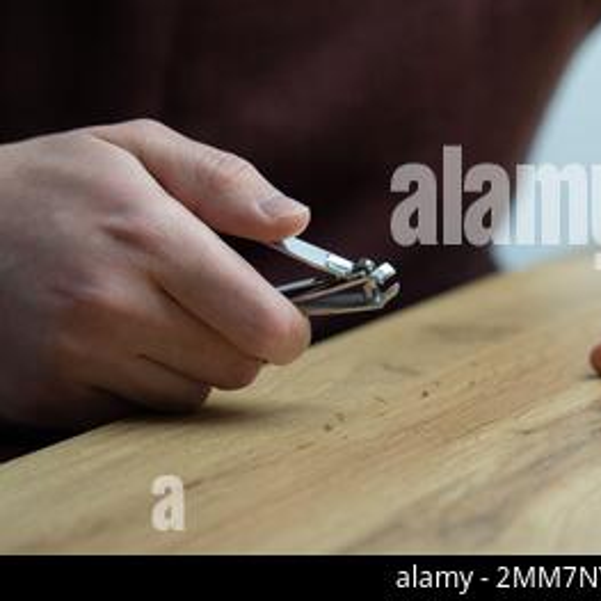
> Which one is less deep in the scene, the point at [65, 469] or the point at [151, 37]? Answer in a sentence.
In this photo, of the point at [65, 469] and the point at [151, 37], the one closer to the camera is the point at [65, 469].
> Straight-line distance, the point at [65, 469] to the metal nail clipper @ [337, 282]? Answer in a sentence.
The actual distance between the point at [65, 469] and the metal nail clipper @ [337, 282] is close to 10.3 cm.
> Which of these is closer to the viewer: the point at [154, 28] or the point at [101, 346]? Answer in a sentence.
In this photo, of the point at [154, 28] and the point at [101, 346], the one closer to the camera is the point at [101, 346].
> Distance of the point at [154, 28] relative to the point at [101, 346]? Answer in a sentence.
From the point at [101, 346] to the point at [154, 28] it is 23.1 cm.
